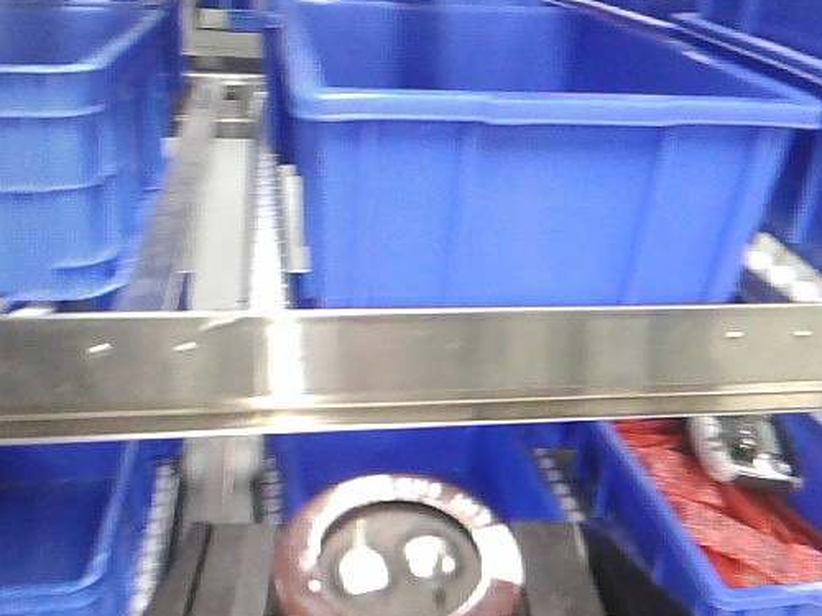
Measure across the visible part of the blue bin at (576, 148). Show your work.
Real size ≈ 34.7 cm
Opposite edges: (294, 151), (789, 146)
Size in the image = sqrt((789 - 294)^2 + (151 - 146)^2) = 495 px
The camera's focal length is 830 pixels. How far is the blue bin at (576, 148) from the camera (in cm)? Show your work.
Depth = focal length * real size / size in the image = 830 * 34.7 / 495 = 58.2 cm
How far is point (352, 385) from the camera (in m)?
0.569
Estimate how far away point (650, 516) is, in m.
0.916
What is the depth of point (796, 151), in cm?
72.1
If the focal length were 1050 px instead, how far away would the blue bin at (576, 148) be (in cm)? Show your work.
Depth = focal length * real size / size in the image = 1050 * 34.7 / 495 = 73.6 cm
